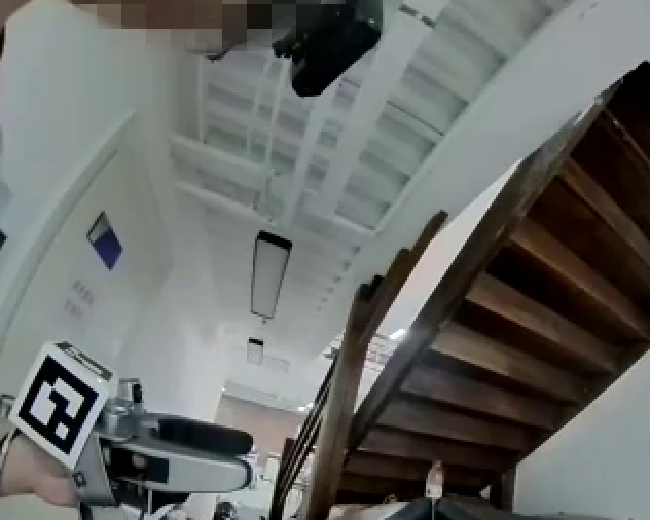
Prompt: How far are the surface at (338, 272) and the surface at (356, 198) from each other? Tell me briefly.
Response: Around 0.82 m, point to point.

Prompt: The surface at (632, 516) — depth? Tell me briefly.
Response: 0.65 m from the camera.

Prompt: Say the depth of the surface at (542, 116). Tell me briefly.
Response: Roughly 0.83 m from the viewpoint.

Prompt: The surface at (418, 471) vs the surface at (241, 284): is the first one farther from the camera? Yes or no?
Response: no

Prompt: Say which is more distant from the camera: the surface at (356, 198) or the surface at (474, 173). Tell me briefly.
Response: It would be the surface at (356, 198).

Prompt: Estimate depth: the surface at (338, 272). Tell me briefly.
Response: Approximately 2.51 m.

